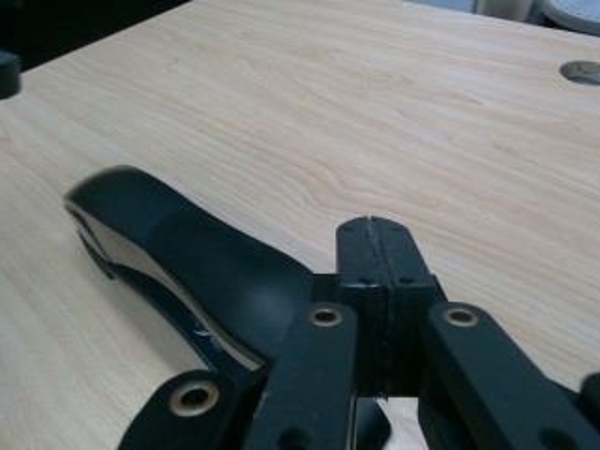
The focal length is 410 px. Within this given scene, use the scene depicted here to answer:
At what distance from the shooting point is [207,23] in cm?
55.9

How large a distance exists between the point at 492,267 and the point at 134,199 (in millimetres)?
212

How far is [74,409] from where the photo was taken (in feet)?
0.715

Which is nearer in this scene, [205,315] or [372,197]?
[205,315]

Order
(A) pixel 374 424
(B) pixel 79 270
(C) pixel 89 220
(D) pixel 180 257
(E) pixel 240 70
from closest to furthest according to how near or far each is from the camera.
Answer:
(A) pixel 374 424
(D) pixel 180 257
(C) pixel 89 220
(B) pixel 79 270
(E) pixel 240 70

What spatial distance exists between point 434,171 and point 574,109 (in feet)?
0.487

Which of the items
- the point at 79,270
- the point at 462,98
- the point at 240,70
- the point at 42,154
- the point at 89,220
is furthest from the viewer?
the point at 240,70

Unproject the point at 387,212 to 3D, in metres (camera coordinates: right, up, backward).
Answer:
(0.061, 0.008, -0.280)

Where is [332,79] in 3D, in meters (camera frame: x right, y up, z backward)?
(0.034, 0.148, -0.414)

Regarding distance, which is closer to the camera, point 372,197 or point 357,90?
point 372,197

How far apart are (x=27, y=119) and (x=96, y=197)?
0.270m

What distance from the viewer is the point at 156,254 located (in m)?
0.209

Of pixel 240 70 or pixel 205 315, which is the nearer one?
pixel 205 315

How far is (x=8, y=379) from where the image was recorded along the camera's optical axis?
0.236 meters

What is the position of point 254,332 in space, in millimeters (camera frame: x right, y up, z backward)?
(-19, -46, -175)

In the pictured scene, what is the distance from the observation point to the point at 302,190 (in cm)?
30.7

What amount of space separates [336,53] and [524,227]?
29.6 cm

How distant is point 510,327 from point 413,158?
0.152 m

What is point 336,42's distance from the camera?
0.471 meters

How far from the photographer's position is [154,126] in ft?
1.296

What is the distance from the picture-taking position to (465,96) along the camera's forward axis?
0.363 m

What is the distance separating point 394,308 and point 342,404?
2.5 cm

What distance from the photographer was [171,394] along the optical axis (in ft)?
0.187
